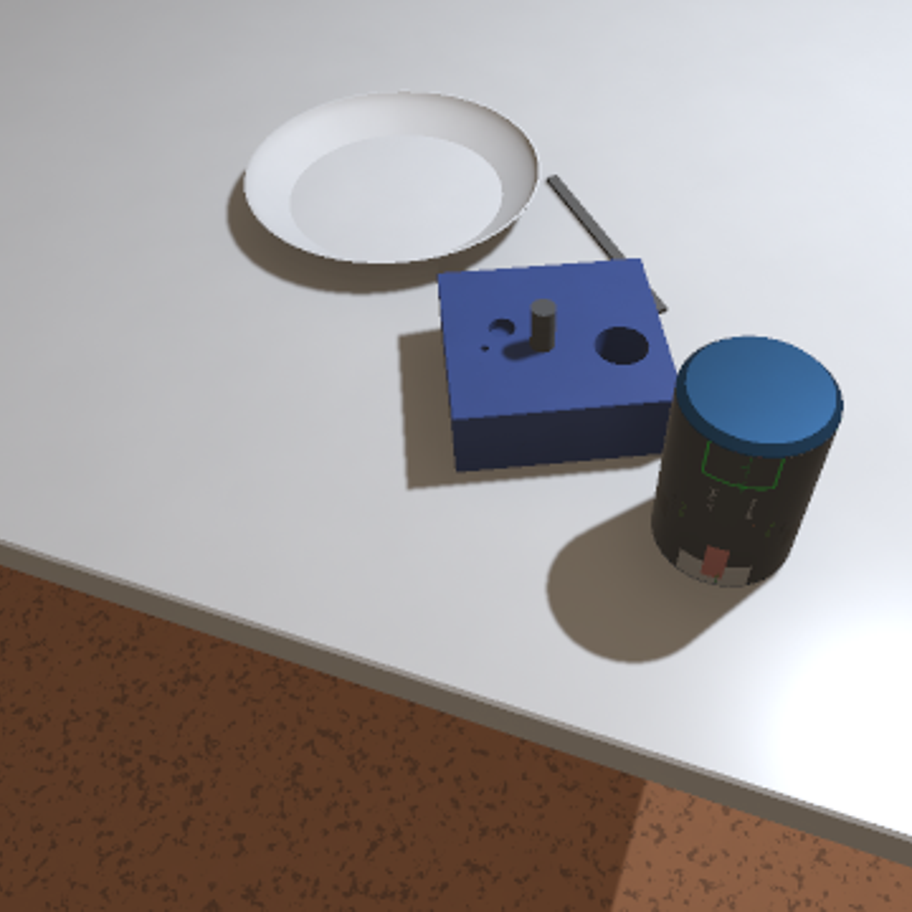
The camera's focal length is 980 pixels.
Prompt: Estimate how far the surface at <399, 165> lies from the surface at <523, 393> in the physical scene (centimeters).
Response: 29.0 cm

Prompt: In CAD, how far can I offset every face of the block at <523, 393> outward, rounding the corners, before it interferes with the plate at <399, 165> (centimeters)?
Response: 4.0 cm

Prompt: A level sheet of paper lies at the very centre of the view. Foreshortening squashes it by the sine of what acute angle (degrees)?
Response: 50°

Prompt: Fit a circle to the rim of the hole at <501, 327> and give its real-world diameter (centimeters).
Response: 1.6 cm

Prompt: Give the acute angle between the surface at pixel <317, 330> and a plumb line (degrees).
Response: 90°

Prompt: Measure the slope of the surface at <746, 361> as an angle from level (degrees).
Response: 0°

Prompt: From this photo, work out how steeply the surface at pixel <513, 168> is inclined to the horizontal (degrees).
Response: 34°

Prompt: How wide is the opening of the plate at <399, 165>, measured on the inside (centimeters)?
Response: 20.4 cm

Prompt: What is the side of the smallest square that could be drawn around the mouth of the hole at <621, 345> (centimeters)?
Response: 3.1 cm

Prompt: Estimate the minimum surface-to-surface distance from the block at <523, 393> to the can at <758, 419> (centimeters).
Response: 2.0 cm

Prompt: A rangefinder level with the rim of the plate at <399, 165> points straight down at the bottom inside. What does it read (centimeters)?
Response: 2.1 cm

